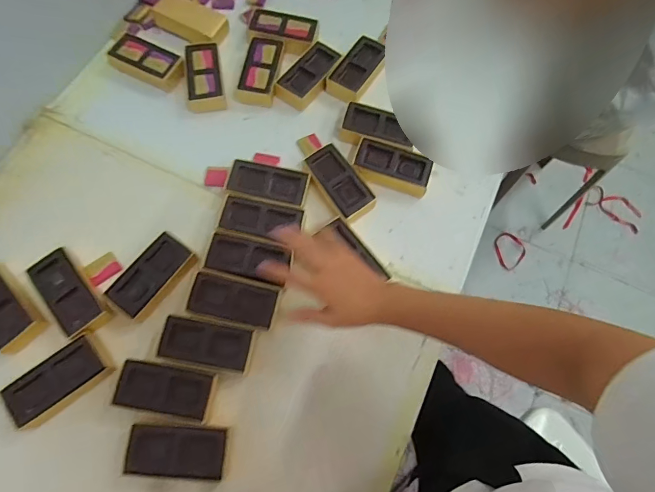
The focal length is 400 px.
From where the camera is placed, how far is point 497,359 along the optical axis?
0.370 meters

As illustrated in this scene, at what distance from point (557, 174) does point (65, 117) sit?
4.631ft

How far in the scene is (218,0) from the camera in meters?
0.729

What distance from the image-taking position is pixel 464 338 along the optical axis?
1.272ft

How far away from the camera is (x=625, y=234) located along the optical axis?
1.367 metres

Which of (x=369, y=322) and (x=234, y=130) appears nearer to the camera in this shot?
(x=369, y=322)

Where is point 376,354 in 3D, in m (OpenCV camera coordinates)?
(0.064, 0.142, 0.526)

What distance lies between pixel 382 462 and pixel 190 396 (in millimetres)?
243

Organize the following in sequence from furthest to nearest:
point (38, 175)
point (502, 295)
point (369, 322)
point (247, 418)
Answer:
1. point (502, 295)
2. point (38, 175)
3. point (247, 418)
4. point (369, 322)

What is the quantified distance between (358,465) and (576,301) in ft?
3.807

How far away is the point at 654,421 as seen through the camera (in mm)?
202

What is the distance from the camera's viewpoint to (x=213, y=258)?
0.535 metres

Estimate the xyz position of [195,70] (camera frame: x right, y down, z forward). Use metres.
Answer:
(-0.208, -0.277, 0.640)

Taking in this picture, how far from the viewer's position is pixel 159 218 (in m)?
0.587

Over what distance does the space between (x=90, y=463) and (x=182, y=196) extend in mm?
364

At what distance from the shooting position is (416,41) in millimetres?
649

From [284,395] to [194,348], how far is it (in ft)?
0.412

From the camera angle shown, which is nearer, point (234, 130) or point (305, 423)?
point (305, 423)

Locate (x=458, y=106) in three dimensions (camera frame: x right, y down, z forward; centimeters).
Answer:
(21.7, -23.1, 66.9)

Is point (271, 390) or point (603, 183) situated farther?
point (603, 183)

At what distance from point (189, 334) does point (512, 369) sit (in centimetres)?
36.5

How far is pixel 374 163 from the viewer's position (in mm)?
596

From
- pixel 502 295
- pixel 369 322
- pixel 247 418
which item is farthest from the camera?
pixel 502 295
